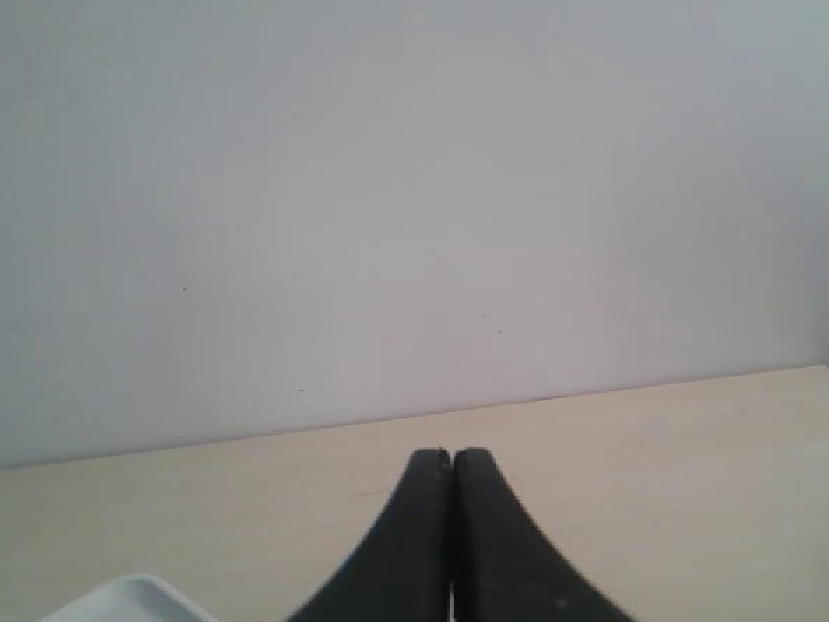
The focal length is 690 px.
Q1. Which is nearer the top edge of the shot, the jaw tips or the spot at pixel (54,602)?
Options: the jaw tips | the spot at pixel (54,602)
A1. the jaw tips

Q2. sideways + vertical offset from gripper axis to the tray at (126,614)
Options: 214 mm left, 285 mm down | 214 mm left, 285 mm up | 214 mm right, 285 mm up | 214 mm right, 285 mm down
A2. 214 mm left, 285 mm down

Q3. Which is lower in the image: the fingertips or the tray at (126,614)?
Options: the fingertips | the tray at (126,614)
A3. the tray at (126,614)

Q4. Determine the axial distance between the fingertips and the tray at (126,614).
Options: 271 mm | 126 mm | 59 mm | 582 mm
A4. 271 mm

